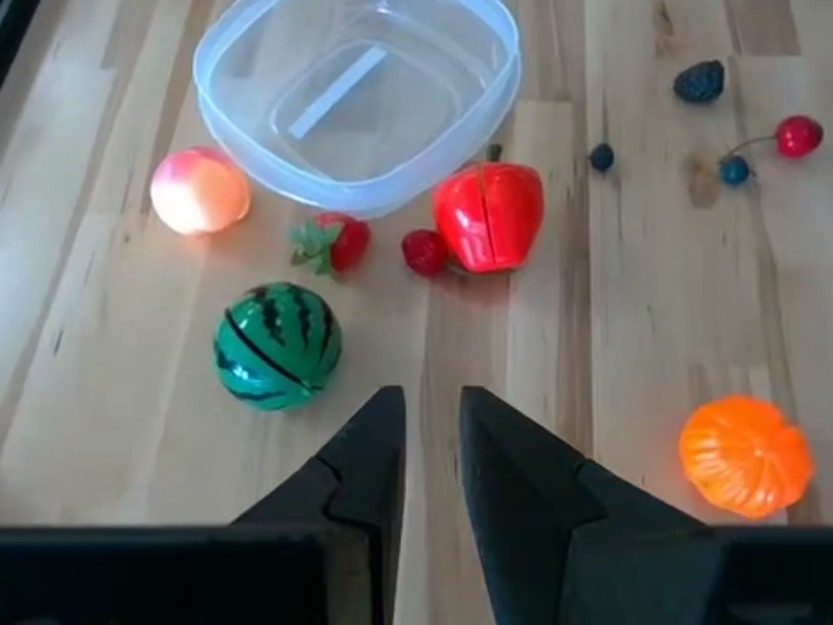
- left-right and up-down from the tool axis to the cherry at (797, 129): 21.8 centimetres to the right and 4.8 centimetres up
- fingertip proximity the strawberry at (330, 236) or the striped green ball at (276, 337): the striped green ball
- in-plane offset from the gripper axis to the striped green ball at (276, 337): 6.1 centimetres to the left and 3.8 centimetres down
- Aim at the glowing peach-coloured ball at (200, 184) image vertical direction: up
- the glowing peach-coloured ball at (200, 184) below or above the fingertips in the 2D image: above
